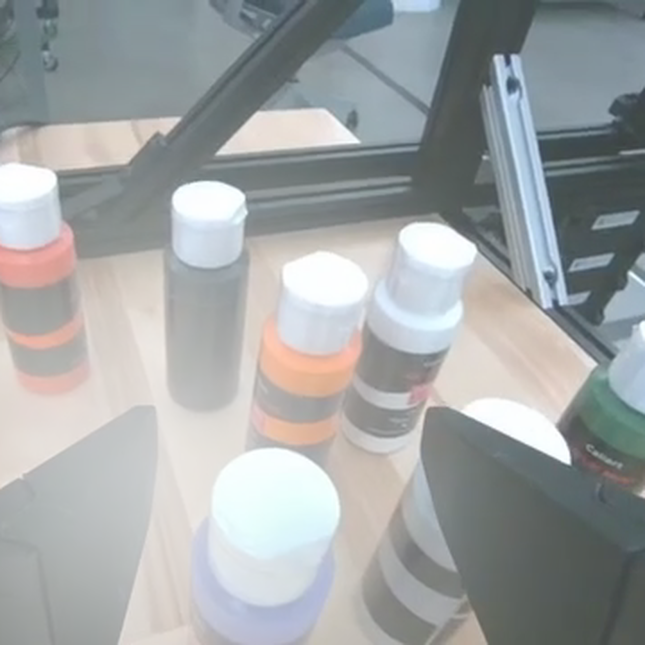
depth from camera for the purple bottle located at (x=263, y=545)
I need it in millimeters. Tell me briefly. That's 114 mm.
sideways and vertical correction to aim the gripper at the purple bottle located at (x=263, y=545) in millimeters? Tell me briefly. 7 mm left and 24 mm down.
